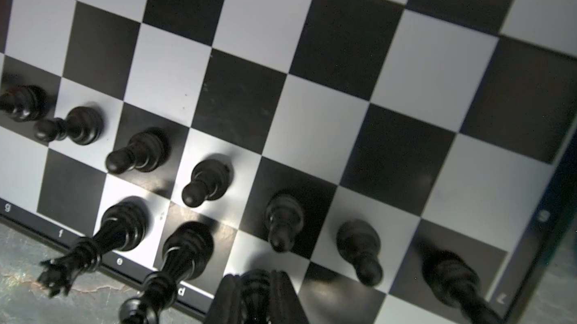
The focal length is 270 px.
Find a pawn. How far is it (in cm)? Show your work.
Location: (358, 242)
Endpoints: (343, 223), (382, 276)
Span in the image = √((382 - 343)² + (276 - 223)²) = 66 px
True span ≈ 2.2 cm
Depth = focal length × true span / span in the image = 270 × 2.2 / 66 = 9.0 cm
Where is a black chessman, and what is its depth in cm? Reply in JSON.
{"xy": [187, 249], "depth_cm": 10.9}
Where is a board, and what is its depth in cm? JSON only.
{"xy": [369, 43], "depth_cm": 9.8}
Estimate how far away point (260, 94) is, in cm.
10.6
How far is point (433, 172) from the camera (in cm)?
9.9
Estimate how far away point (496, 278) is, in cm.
9.9
